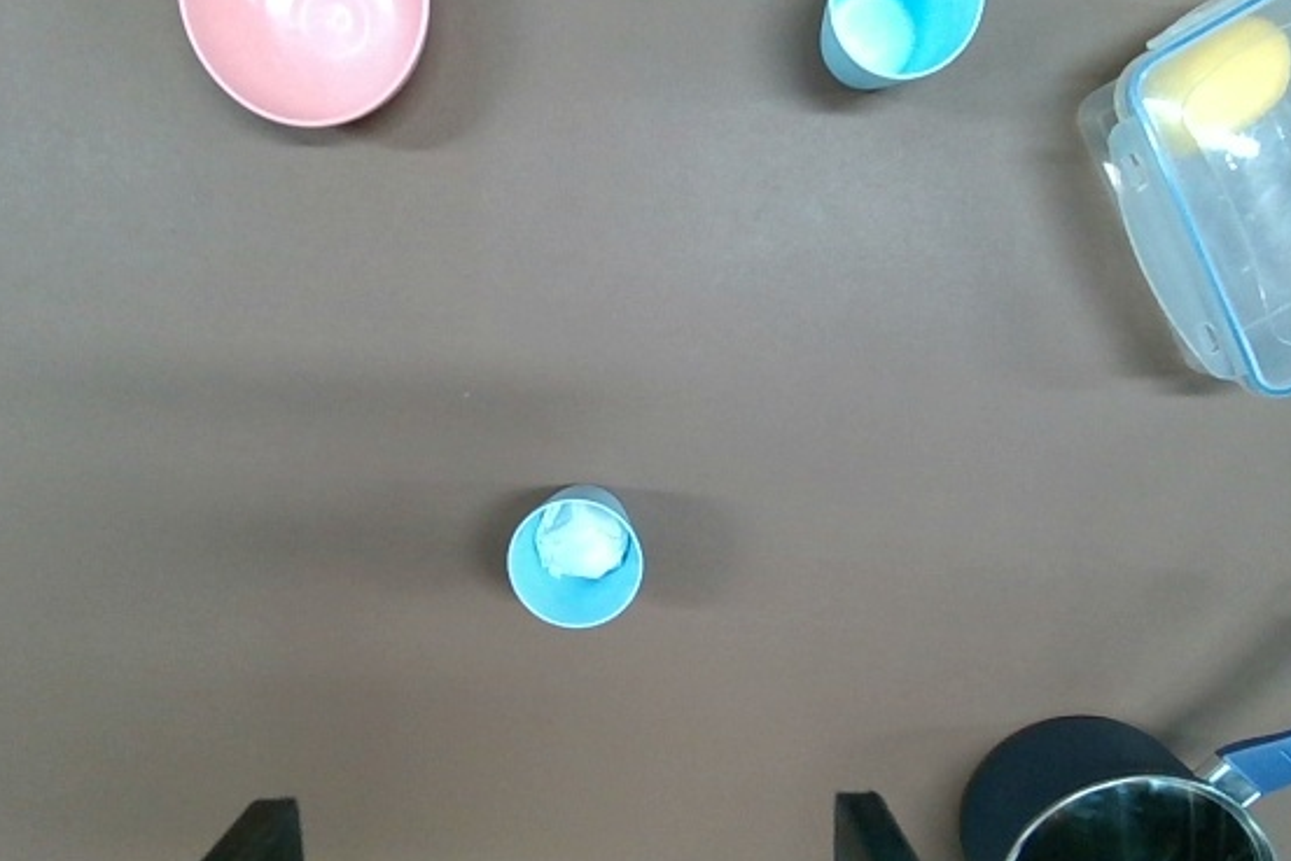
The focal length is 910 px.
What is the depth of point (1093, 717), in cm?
60.3
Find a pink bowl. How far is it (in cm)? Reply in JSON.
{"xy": [302, 5], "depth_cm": 51.5}
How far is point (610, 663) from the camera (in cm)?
60.6
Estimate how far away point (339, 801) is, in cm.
63.3
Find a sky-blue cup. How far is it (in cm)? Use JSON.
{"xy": [902, 12], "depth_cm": 51.2}
